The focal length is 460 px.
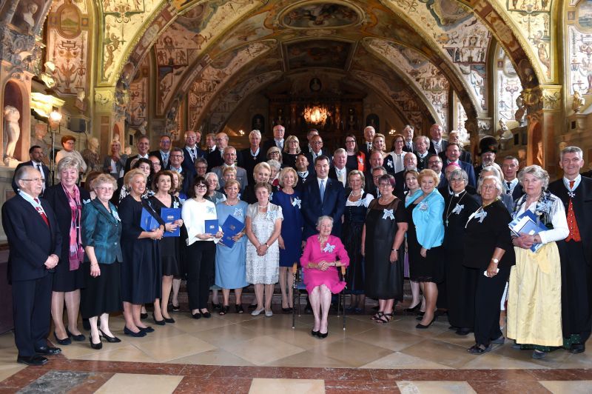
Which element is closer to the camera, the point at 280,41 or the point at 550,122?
the point at 550,122

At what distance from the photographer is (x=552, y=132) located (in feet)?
42.4

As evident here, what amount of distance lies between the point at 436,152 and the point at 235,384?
6360 millimetres

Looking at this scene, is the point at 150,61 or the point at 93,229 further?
the point at 150,61

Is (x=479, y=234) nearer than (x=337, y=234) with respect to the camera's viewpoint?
Yes

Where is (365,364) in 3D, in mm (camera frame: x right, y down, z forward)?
(651, 1553, 4285)

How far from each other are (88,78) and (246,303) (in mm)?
8630

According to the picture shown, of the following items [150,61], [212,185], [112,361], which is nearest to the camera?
[112,361]

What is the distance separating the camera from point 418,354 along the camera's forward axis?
457cm

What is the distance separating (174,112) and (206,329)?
1397 centimetres

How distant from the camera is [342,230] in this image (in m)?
6.26

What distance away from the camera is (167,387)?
3.69m

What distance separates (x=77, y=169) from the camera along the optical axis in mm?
4594

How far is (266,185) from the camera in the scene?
19.2ft

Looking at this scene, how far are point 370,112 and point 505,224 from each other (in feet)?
78.0

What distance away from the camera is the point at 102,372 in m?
4.01

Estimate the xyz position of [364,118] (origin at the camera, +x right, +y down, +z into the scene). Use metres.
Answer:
(4.07, -4.68, 27.36)

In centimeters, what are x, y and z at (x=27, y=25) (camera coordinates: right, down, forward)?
(-494, -316, 848)

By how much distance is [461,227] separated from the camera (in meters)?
5.26

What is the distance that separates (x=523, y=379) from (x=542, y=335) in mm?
667

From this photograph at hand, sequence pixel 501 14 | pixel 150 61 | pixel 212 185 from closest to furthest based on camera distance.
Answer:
1. pixel 212 185
2. pixel 501 14
3. pixel 150 61

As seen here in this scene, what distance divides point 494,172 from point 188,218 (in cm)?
352

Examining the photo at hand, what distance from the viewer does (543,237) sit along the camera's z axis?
4.29 metres
